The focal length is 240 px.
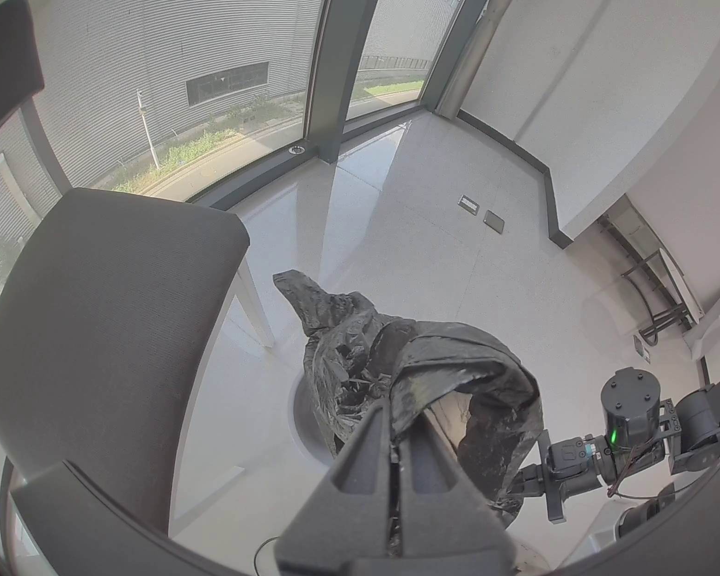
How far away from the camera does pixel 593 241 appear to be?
4.760ft

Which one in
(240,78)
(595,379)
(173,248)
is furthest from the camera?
(595,379)

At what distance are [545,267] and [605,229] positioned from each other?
1641 mm

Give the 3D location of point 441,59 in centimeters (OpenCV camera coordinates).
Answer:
(63.0, -190.8, 140.9)

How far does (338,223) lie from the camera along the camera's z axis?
873 millimetres

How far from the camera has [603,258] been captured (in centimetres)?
137.4

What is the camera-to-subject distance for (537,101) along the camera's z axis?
1.41 meters

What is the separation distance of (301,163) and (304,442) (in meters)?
1.05

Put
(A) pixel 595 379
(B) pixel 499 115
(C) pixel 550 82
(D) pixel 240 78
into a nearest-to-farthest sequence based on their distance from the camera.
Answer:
(D) pixel 240 78 → (A) pixel 595 379 → (C) pixel 550 82 → (B) pixel 499 115

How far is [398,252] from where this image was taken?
0.87 metres

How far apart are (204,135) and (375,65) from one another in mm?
1002

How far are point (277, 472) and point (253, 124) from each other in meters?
1.07

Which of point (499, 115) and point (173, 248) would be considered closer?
point (173, 248)

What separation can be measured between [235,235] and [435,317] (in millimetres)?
662

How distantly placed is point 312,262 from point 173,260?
0.56 m

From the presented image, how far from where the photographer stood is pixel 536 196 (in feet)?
4.87

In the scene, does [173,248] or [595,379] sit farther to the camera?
[595,379]

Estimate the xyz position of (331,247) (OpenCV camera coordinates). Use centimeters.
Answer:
(-10.0, -14.0, 81.4)

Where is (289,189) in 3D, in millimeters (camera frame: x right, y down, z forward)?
(-288, -389, 904)

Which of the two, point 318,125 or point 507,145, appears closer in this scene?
point 318,125

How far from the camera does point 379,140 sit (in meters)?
1.27

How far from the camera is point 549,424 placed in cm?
63.9

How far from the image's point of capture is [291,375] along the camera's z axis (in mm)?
595
